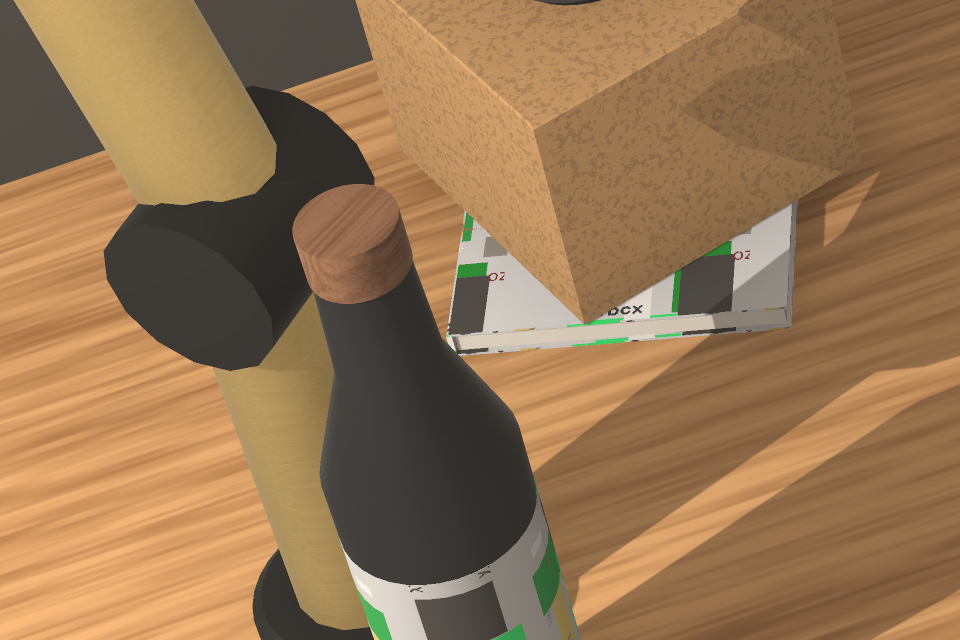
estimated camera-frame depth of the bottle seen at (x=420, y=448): 102 cm
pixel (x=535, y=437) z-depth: 124 cm
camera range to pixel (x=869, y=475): 120 cm
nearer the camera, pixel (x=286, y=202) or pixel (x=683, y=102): pixel (x=286, y=202)
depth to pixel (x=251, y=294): 102 cm
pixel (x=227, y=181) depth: 103 cm
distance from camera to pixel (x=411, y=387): 101 cm
